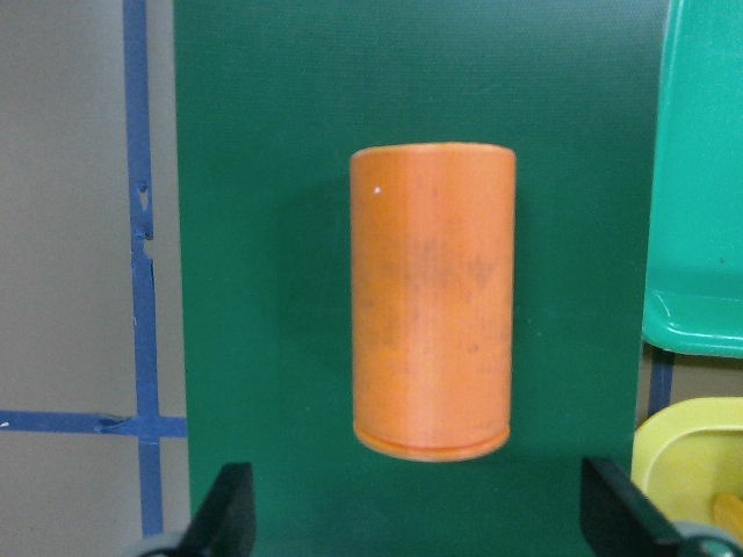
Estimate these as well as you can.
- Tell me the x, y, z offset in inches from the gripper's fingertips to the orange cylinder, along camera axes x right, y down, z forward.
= 0.1, -3.0, -1.1
